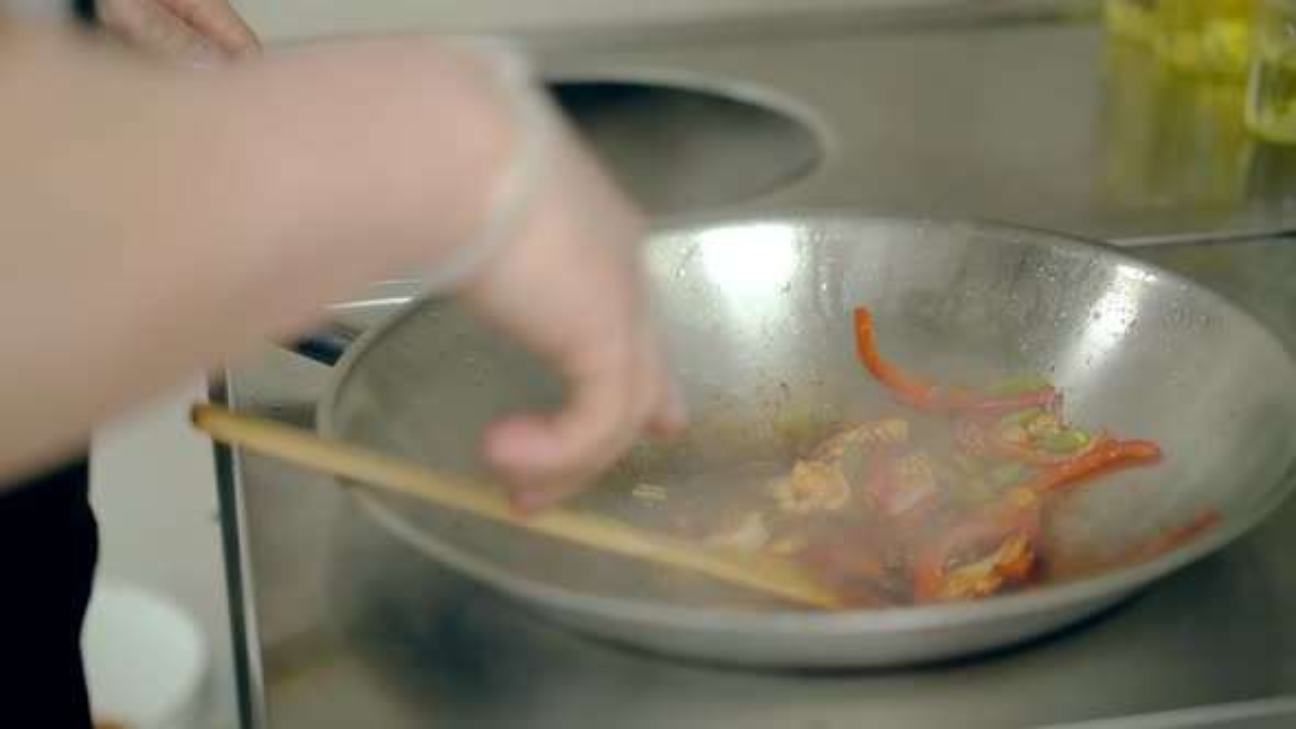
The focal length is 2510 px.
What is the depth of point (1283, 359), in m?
1.06
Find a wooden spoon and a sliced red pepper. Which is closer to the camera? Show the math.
Wooden spoon: at (508, 514), depth: about 97.3 cm
Sliced red pepper: at (930, 389), depth: about 115.4 cm
Depths: 97.3 < 115.4
Closer to the camera: wooden spoon
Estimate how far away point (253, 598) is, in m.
1.05
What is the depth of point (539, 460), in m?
0.89
